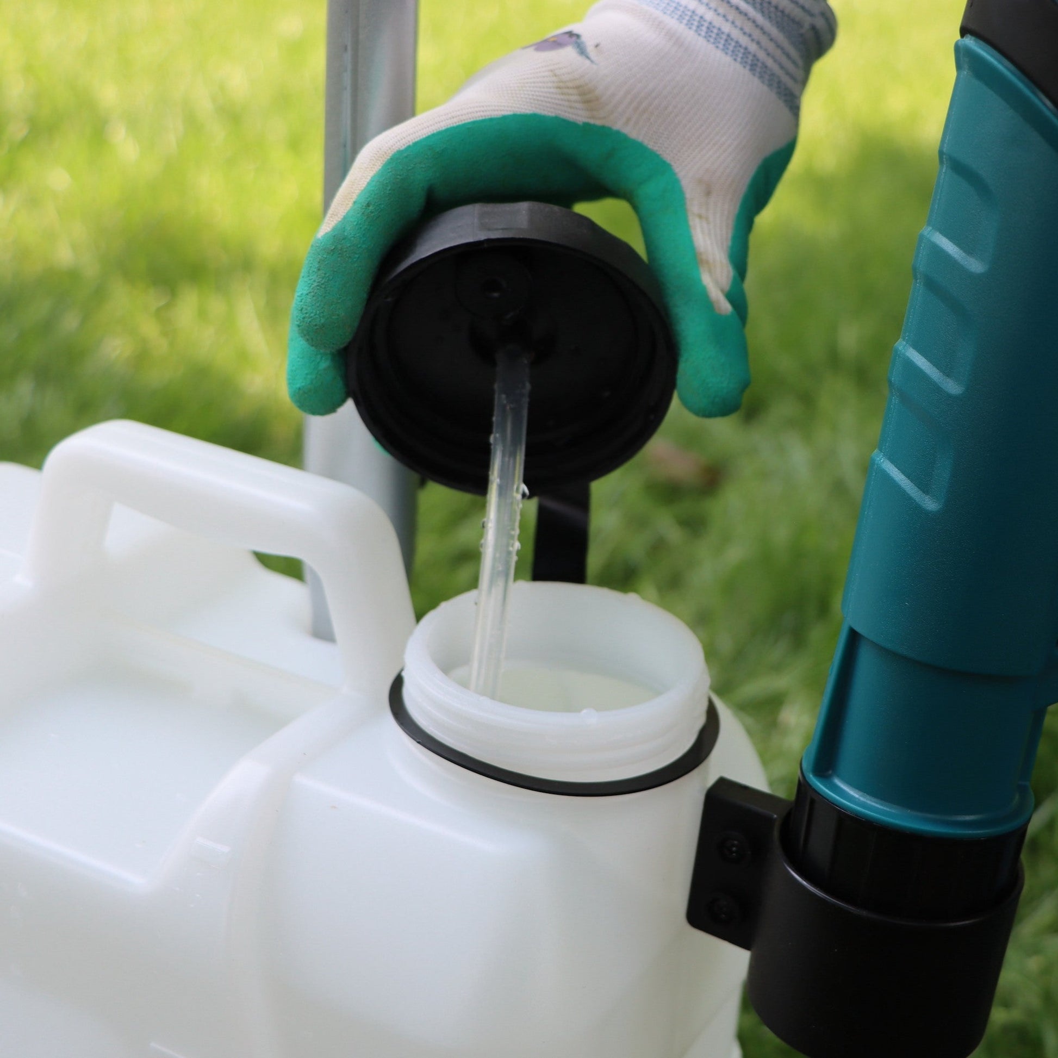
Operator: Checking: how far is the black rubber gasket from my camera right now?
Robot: approximately 22.2 inches
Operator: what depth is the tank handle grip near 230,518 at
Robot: approximately 24.4 inches
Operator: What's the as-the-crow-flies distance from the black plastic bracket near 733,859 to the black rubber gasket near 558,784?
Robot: approximately 2.5 inches
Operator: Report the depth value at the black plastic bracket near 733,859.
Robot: approximately 23.1 inches
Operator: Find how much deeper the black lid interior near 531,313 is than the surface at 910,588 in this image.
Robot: approximately 3.9 inches
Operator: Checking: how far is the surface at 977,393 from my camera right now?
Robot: approximately 19.5 inches
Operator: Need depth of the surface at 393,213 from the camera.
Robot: approximately 22.8 inches
